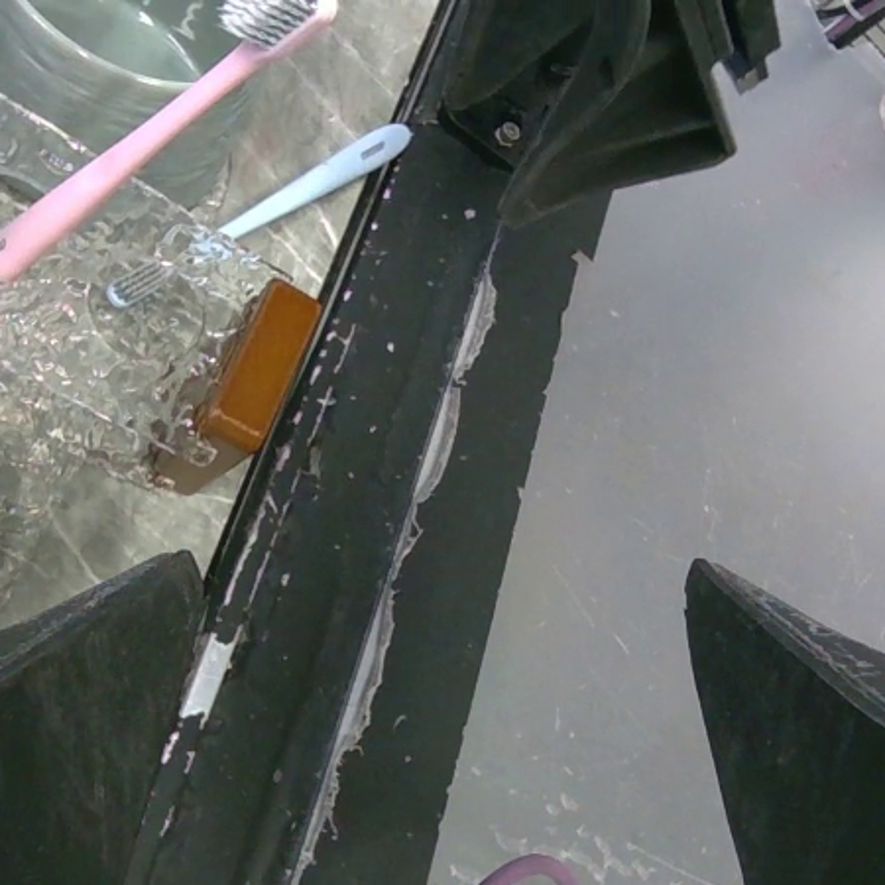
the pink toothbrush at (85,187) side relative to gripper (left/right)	left
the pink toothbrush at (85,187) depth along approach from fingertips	12.9 centimetres
